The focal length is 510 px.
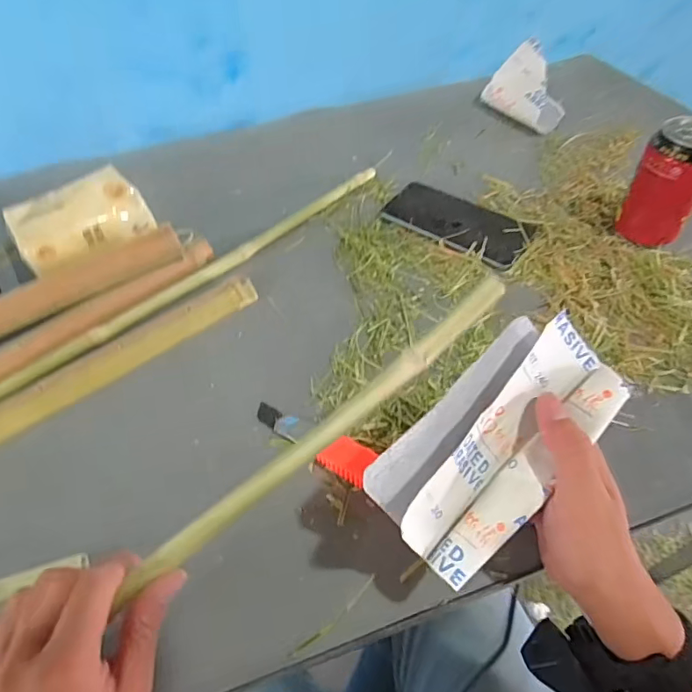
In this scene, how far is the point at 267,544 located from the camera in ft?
1.195

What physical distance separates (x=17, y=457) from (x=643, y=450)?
1.600 feet

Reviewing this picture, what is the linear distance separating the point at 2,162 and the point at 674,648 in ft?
4.428

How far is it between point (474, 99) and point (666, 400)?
51.5cm

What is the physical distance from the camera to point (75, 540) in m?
0.381

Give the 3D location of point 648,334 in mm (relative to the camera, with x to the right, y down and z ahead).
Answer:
(275, -11, 464)

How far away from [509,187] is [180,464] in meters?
0.479

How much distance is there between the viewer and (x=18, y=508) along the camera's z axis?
1.261ft

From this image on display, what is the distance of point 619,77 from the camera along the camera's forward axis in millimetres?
768

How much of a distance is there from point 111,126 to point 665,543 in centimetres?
154.8

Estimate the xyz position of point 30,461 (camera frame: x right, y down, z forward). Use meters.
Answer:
(-0.246, 0.090, 0.398)

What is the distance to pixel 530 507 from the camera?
0.962ft

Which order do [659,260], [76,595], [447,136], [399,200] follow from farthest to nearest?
1. [447,136]
2. [399,200]
3. [659,260]
4. [76,595]

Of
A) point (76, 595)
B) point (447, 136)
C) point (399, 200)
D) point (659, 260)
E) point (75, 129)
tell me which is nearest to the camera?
point (76, 595)

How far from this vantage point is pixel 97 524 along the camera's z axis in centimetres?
38.9

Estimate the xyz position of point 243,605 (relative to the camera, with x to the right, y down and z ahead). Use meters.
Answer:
(-0.068, 0.173, 0.340)

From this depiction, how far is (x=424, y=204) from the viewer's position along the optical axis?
1.907 ft

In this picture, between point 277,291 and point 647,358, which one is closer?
point 647,358

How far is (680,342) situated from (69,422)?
528 millimetres

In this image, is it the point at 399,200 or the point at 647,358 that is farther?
the point at 399,200

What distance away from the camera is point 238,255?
1.772 feet

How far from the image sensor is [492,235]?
21.52 inches

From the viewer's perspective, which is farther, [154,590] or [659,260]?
[659,260]
